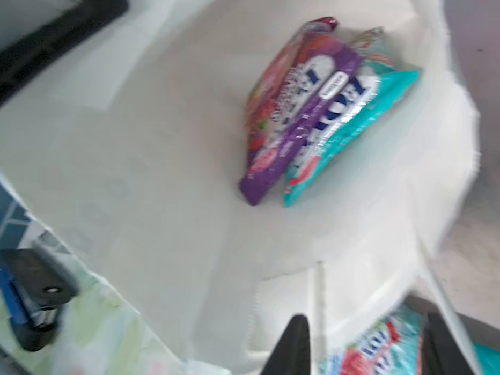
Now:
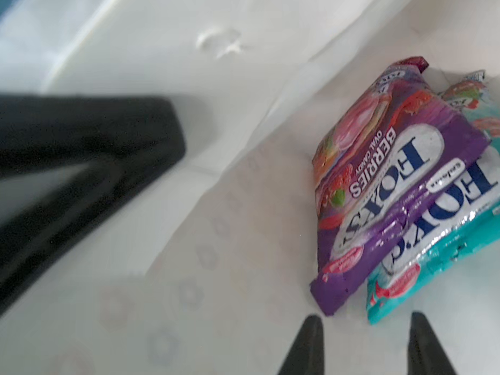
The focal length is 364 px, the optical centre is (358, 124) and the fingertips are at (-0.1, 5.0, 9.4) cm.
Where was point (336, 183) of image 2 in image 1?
[261, 114]
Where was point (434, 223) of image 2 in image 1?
[327, 123]
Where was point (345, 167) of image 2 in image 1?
[267, 101]
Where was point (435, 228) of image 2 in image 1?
[328, 125]
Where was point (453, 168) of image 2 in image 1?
[338, 79]
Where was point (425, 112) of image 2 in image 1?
[324, 47]
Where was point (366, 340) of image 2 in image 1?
[281, 216]
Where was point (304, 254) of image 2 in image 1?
[235, 168]
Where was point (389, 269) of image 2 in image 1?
[297, 163]
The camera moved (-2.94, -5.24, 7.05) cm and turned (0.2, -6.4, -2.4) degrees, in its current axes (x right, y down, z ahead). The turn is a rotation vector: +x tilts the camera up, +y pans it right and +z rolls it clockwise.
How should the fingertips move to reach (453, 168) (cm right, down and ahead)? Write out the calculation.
Match in image 1: (338, 79)
Lens distortion: small, but non-square pixels can throw off triangulation
Depth by eye ≈ 20.4 cm
Right of the camera ≈ 5.3 cm
Down from the camera ≈ 2.3 cm
From the fingertips = (right, down, depth) − fingertips = (5.3, 2.3, 20.4) − (-0.1, 5.0, 9.4) = (5.4, -2.7, 11.0) cm
Would closing now pinch that exact spot? no
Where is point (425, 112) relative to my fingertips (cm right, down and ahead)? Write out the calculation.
Match in image 1: (324, 47)
Lens distortion: small, but non-square pixels can throw off triangulation
Depth by eye ≈ 23.3 cm
Right of the camera = (x − centre x) × depth / focal length = (425 − 358) × 23.3 / 364 = 4.3 cm
Down from the camera = (y − centre y) × depth / focal length = (112 − 124) × 23.3 / 364 = -0.8 cm
From the fingertips = (right, down, depth) − fingertips = (4.3, -0.8, 23.3) − (-0.1, 5.0, 9.4) = (4.4, -5.8, 13.9) cm
Would closing now pinch that exact spot? no
